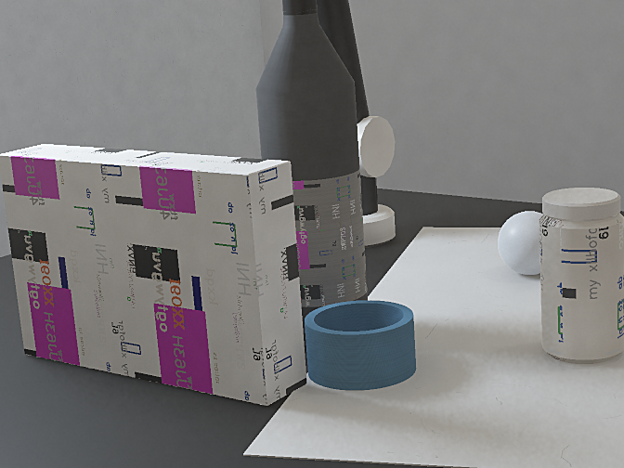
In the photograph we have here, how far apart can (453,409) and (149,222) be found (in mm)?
290

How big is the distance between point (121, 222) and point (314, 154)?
175mm

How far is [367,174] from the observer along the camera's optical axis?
1411 millimetres

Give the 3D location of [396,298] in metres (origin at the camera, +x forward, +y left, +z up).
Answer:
(1.227, -0.085, -0.065)

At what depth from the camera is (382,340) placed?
98.5 cm

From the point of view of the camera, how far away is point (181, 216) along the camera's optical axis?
3.208ft

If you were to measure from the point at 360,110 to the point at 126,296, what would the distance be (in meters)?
0.469

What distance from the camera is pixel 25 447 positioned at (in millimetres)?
931

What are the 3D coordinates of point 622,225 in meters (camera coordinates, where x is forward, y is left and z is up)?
(0.995, -0.255, 0.007)

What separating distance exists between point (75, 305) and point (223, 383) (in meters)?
0.171

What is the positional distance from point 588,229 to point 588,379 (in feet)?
0.396

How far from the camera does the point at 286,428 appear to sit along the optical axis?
927 millimetres

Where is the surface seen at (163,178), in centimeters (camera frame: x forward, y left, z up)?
(97.9, 11.9, 4.4)

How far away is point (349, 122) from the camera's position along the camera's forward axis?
106.6 cm

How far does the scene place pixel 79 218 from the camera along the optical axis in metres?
1.049

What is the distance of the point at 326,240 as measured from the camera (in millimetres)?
1072

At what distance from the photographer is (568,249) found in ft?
3.239

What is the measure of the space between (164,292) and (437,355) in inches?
9.59

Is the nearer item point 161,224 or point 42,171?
point 161,224
